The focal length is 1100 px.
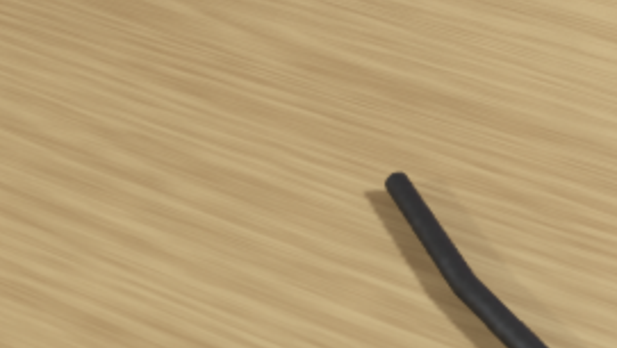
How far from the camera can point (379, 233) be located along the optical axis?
273 mm

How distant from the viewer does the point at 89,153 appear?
0.292 meters

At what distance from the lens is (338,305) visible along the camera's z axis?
25.1cm

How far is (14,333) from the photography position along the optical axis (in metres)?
0.237

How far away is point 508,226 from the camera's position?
0.279m

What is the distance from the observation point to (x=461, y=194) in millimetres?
289

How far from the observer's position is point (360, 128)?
31.2 centimetres

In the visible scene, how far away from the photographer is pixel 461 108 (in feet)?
1.066
